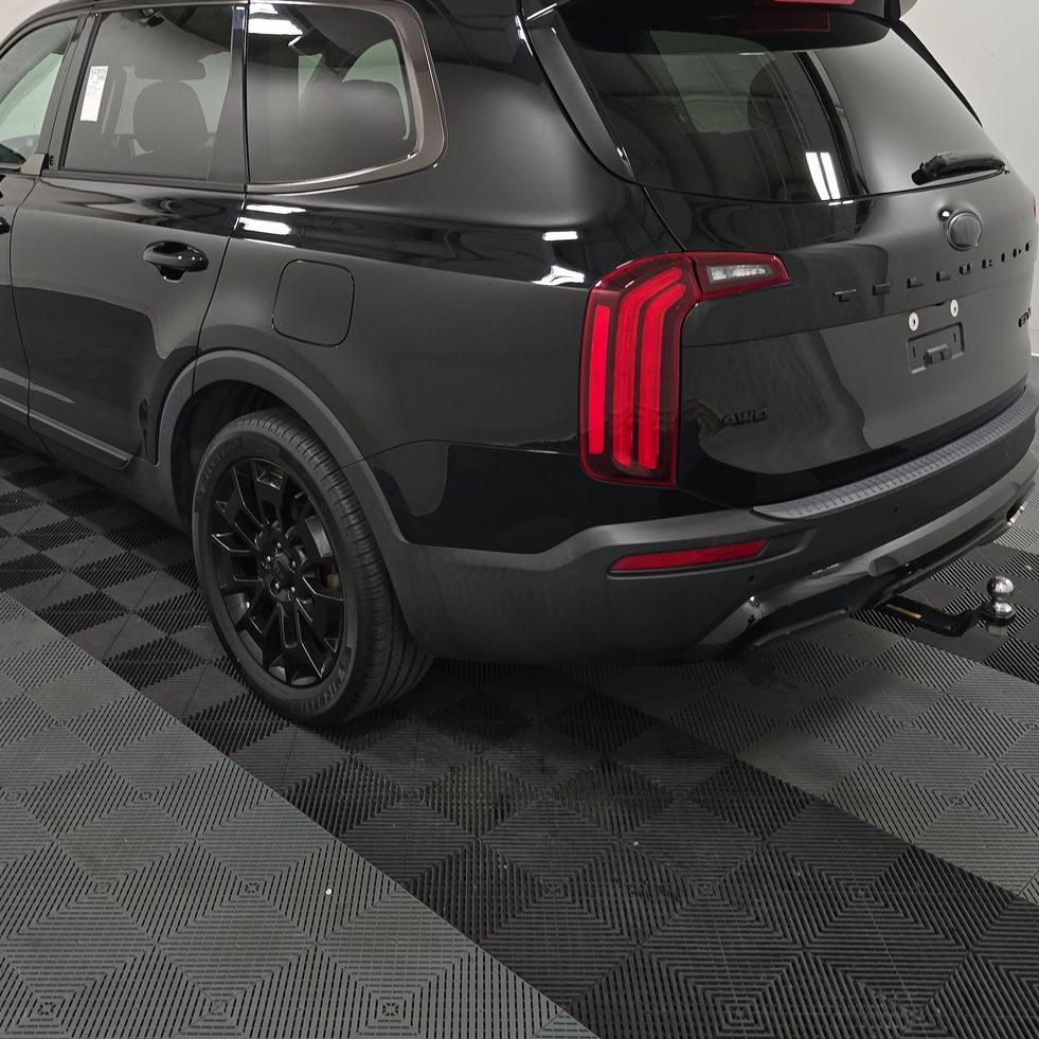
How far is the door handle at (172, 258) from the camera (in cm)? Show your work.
Edge pixels: (144, 249), (206, 269)
Real size ≈ 14.7 cm
Size in the image = √((206 - 144)² + (269 - 249)²) = 65 px
Focal length ≈ 1130 px
Distance from the camera = focal length × real size / size in the image = 1130 × 14.7 / 65 = 255.6 cm
